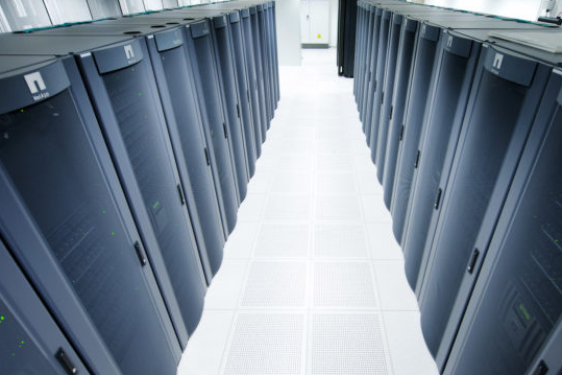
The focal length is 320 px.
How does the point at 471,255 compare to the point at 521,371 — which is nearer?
the point at 521,371

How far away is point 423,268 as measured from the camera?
213 cm

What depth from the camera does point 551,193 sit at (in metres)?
0.90

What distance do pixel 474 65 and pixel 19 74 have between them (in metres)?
1.74

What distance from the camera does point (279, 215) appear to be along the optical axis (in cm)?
351

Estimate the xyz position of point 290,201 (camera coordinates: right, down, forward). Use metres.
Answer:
(0.14, 0.17, 3.74)

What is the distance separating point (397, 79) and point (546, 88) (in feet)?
6.79

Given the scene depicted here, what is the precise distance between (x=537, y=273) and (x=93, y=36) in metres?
2.25

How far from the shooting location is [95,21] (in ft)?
8.77

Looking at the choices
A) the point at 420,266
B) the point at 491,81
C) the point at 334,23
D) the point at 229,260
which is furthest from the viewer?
the point at 334,23

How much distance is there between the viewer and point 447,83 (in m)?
1.77

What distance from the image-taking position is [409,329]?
2148mm

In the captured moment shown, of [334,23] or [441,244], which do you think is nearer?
[441,244]

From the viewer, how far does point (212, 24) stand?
9.05 ft

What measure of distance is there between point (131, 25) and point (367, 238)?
252 cm

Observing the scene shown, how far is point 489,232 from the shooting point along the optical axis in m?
1.26

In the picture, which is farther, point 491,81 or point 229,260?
point 229,260

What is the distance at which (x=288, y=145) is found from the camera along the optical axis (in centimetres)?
508

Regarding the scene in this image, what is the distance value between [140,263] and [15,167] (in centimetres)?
76

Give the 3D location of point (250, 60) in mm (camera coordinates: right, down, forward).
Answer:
(-339, -1614, 4298)

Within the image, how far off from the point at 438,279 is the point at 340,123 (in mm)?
4300

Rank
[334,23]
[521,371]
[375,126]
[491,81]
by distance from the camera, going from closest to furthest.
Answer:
[521,371], [491,81], [375,126], [334,23]

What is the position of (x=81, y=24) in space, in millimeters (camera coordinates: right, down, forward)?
(-1322, -1099, 2462)
